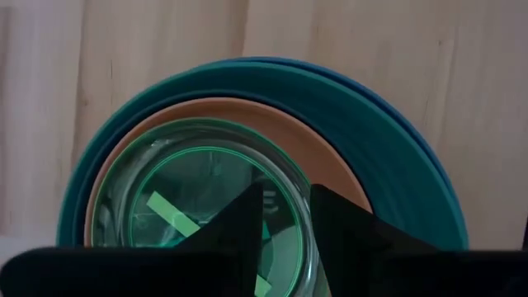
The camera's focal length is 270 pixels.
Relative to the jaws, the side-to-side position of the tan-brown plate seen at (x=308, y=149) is 1.3 cm to the right.
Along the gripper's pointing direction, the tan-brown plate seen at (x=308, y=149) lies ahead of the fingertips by 4.3 cm.
